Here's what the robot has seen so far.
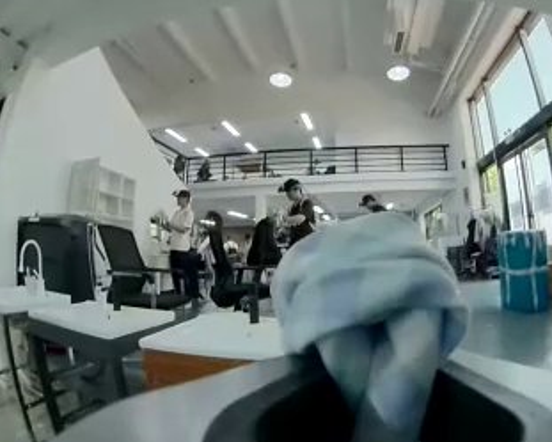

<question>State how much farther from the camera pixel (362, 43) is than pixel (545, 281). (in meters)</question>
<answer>I'd say 3.42 m.</answer>
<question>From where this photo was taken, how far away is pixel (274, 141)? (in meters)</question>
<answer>I'd say 7.41 m.</answer>
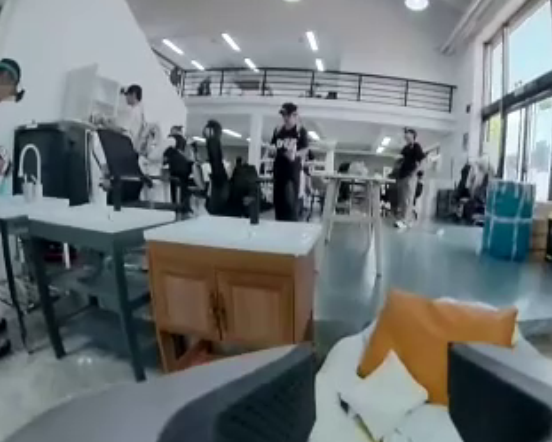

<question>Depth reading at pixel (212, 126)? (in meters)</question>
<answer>Around 2.47 m.</answer>
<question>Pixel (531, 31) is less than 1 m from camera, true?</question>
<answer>no</answer>
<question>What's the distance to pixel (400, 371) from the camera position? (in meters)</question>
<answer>0.77 m from the camera.</answer>
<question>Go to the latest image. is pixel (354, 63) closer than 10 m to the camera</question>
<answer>yes</answer>
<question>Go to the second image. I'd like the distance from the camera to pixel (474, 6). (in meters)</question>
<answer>Roughly 3.57 m from the viewpoint.</answer>
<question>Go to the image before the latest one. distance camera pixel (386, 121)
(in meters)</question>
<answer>Close to 6.34 m.</answer>
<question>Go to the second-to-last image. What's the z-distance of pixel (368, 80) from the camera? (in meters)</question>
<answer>It's roughly 6.36 m from the lens.</answer>
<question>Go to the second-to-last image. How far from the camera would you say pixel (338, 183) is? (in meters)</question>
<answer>Looks like 6.74 m.</answer>
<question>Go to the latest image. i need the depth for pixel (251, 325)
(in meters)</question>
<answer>Roughly 0.97 m.</answer>
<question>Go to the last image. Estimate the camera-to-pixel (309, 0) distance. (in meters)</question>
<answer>Its depth is about 5.53 m.</answer>
